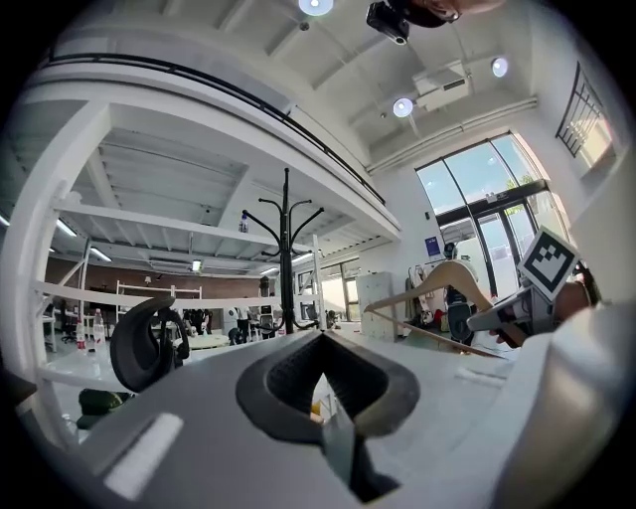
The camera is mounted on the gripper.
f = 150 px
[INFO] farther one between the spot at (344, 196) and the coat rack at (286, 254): The spot at (344, 196).
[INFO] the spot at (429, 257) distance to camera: 3.20 m.
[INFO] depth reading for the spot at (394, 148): 3.69 m.
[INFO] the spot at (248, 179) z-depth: 1.43 m.
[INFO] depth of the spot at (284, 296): 0.59 m.
